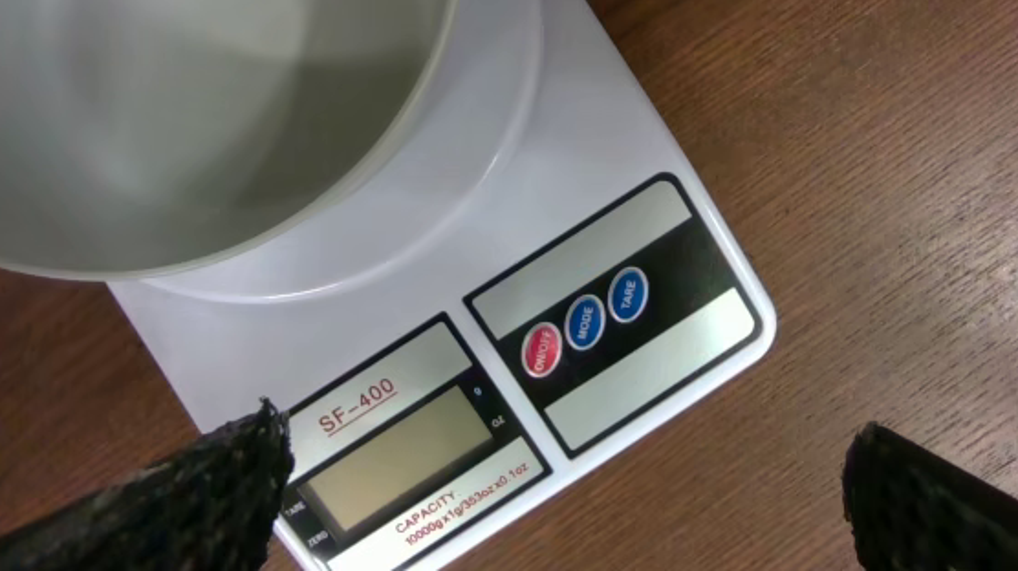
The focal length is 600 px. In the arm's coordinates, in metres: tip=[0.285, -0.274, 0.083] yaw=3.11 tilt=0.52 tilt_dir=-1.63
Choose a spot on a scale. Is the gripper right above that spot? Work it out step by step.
Scale: pixel (480, 339)
Going straight down, the gripper lands at: (570, 378)
Offset right in the picture ~ -0.025 m
Offset up in the picture ~ 0.011 m
Picture right, in the arm's axes = (cos(yaw), sin(yaw)) = (cos(3.11), sin(3.11)) = (-1.000, 0.032)
Picture up, in the arm's axes = (-sin(yaw), cos(yaw)) = (-0.032, -1.000)
Move = offset right * picture right + offset up * picture up = -0.025 * (-1.000, 0.032) + 0.011 * (-0.032, -1.000) = (0.025, -0.012) m
Target = tip + move = (0.285, -0.274) + (0.025, -0.012) = (0.310, -0.286) m
Distance to move = sqrt(0.025**2 + (-0.012)**2) = 0.028 m
Lined up (within 0.02 m)? 0.028 >= 0.02, so no
